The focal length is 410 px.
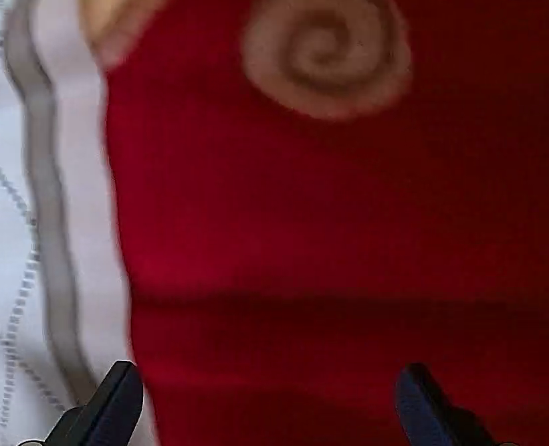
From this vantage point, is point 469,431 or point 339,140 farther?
point 339,140

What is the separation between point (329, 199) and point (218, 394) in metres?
0.080

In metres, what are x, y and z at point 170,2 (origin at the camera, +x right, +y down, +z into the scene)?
(-0.035, -0.076, 0.124)

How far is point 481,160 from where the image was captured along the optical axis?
12.0 cm

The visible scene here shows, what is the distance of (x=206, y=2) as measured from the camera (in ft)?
0.405

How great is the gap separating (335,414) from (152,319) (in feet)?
0.245

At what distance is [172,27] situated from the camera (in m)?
0.126

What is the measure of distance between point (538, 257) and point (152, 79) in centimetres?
14.3

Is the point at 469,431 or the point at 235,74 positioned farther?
the point at 235,74

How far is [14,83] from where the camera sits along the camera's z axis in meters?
0.134

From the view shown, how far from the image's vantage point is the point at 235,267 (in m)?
0.134

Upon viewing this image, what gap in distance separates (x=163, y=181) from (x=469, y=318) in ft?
0.370

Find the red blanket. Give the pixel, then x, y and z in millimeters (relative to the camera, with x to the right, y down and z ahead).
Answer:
(405, 241), at (41, 5, 126)

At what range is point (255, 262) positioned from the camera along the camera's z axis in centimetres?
13.3

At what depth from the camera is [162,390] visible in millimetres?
143

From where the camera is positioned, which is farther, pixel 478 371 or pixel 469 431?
pixel 478 371

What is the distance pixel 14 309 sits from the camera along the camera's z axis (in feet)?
0.483

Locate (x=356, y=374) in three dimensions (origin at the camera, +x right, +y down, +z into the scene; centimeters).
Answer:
(2.9, 5.2, 13.3)
